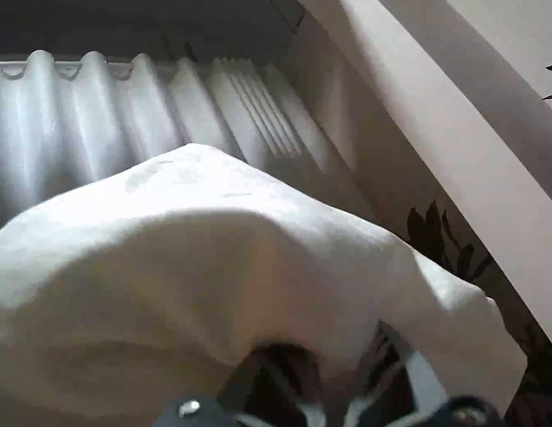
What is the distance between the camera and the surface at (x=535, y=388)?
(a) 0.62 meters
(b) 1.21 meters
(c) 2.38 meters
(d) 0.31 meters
b
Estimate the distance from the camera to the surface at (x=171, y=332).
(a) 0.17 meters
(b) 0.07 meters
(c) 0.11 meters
c
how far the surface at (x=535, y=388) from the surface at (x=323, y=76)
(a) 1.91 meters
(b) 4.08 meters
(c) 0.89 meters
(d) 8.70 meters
a
